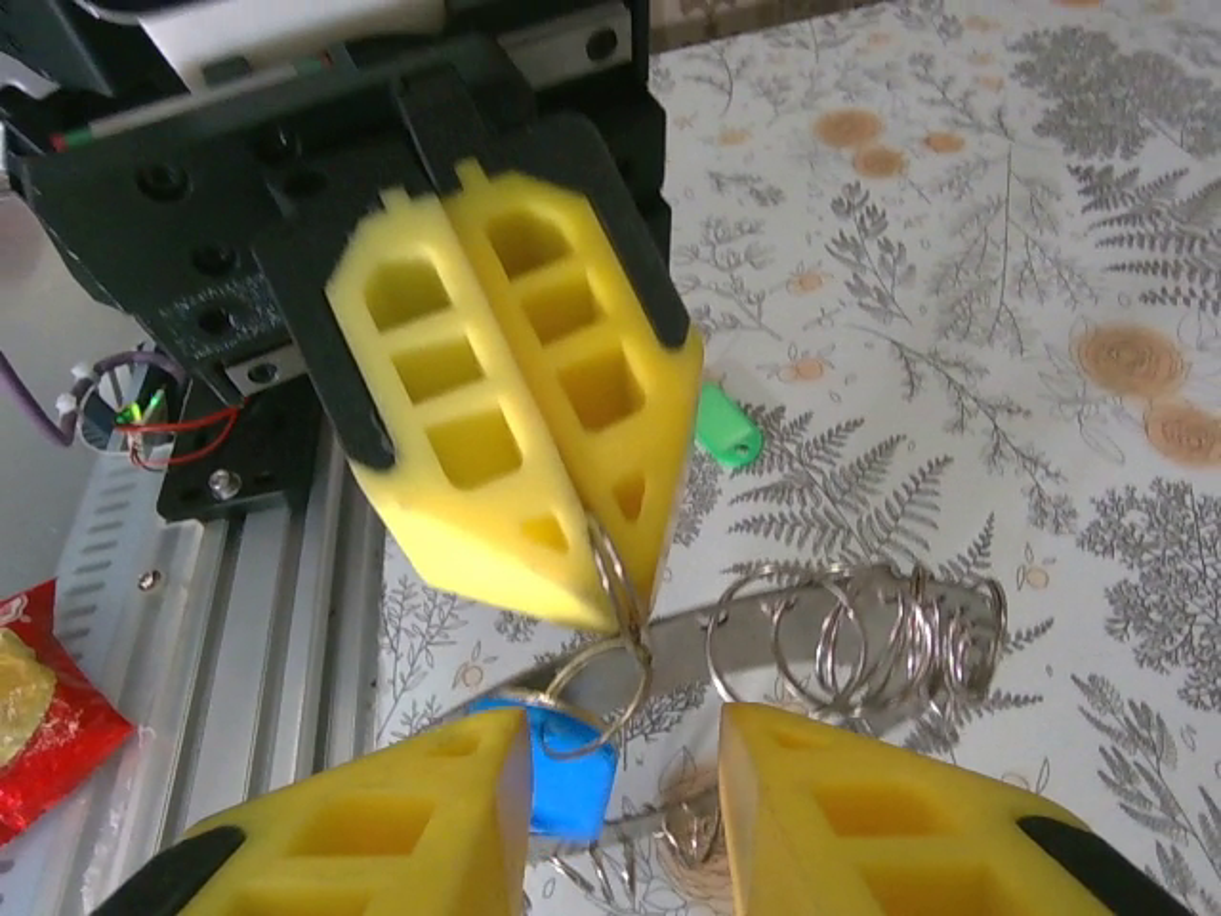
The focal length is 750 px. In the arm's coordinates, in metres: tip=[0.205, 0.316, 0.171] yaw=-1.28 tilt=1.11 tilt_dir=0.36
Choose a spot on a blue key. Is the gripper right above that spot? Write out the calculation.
Blue key: at (573, 787)
Spot straight below the gripper: (698, 909)
Gap right in the image ≈ -0.011 m
Gap up in the image ≈ 0.000 m
Image right, in the arm's axes = (cos(yaw), sin(yaw)) = (cos(-1.28), sin(-1.28)) = (0.287, -0.958)
Image up, in the arm's axes = (-sin(yaw), cos(yaw)) = (0.958, 0.287)
Move = gap right × image right + gap up × image up = -0.011 × (0.287, -0.958) + 0.000 × (0.958, 0.287) = (-0.003, 0.011) m
Target = tip + move = (0.205, 0.316) + (-0.003, 0.011) = (0.202, 0.327) m
Distance to move = √((-0.003)² + 0.011²) = 0.011 m
Lined up (within 0.02 m)? 0.011 < 0.02, so yes
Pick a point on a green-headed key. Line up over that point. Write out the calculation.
Green-headed key: at (725, 424)
Spot straight below the gripper: (698, 909)
Gap right in the image ≈ 0.026 m
Gap up in the image ≈ 0.175 m
Image right, in the arm's axes = (cos(yaw), sin(yaw)) = (cos(-1.28), sin(-1.28)) = (0.287, -0.958)
Image up, in the arm's axes = (-sin(yaw), cos(yaw)) = (0.958, 0.287)
Move = gap right × image right + gap up × image up = 0.026 × (0.287, -0.958) + 0.175 × (0.958, 0.287) = (0.175, 0.025) m
Target = tip + move = (0.205, 0.316) + (0.175, 0.025) = (0.380, 0.341) m
Distance to move = √(0.175² + 0.025²) = 0.177 m
Lined up before moving (within 0.02 m)? 0.177 ≥ 0.02, so no
